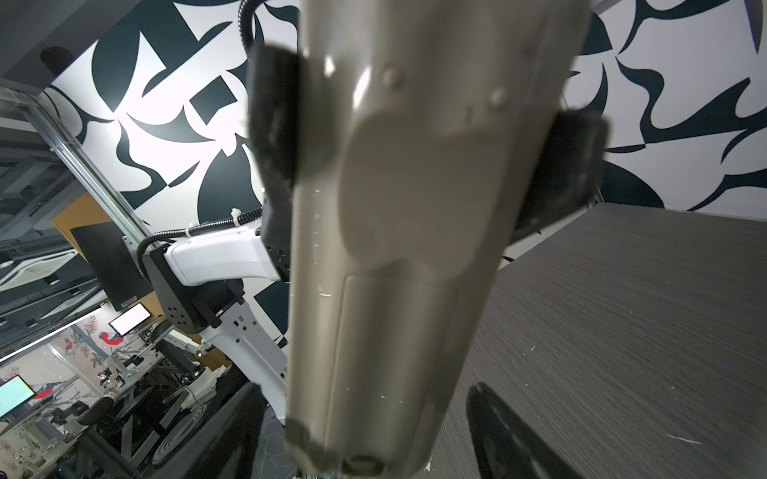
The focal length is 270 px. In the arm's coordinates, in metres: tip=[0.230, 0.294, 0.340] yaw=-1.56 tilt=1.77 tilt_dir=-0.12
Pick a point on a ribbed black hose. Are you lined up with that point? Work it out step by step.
Ribbed black hose: pixel (148, 242)
Spot straight below the gripper: below the image
Gap right in the image ≈ -0.258 m
Gap up in the image ≈ 0.283 m
Image right, in the arm's axes = (cos(yaw), sin(yaw)) = (cos(-1.56), sin(-1.56)) = (0.011, -1.000)
Image up, in the arm's axes = (-sin(yaw), cos(yaw)) = (1.000, 0.011)
Move = gap right * image right + gap up * image up = -0.258 * (0.011, -1.000) + 0.283 * (1.000, 0.011) = (0.280, 0.261) m
Goal = tip + move = (0.230, 0.294) + (0.280, 0.261) = (0.510, 0.555) m
Length of the move = sqrt(0.280^2 + 0.261^2) = 0.383 m
Lined up (within 0.02 m)? 0.383 >= 0.02, so no
